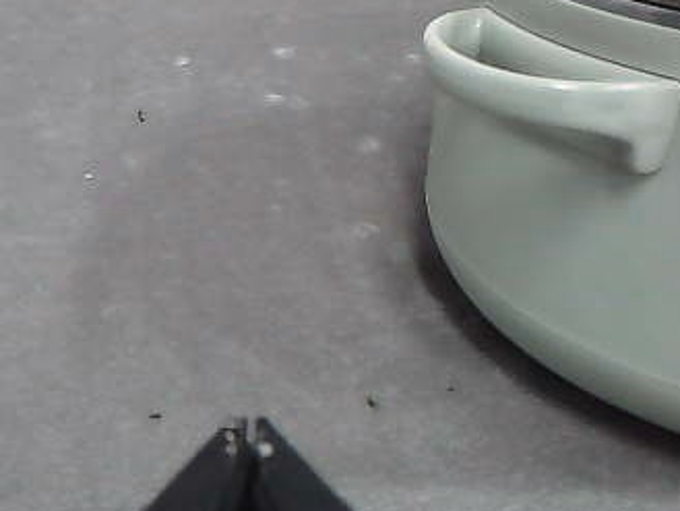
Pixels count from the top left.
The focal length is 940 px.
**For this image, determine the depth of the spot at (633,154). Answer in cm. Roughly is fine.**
About 24 cm.

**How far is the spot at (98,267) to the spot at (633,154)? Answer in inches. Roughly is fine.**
About 9 in.

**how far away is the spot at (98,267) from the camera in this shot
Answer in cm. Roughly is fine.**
About 38 cm.

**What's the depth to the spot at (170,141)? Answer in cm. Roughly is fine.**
About 47 cm.

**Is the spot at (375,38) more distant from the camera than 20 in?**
Yes.

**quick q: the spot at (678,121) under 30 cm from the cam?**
Yes.

